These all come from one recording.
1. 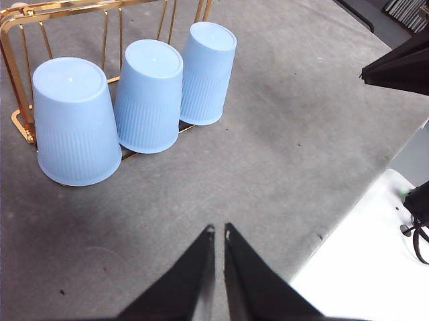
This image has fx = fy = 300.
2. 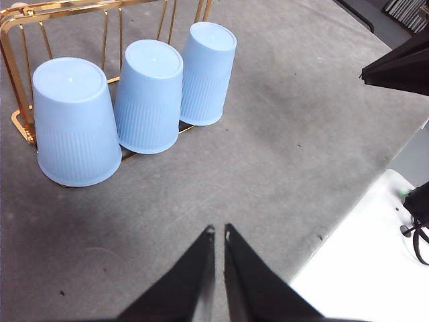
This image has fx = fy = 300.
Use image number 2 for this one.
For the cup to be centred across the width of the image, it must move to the right.
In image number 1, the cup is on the left.
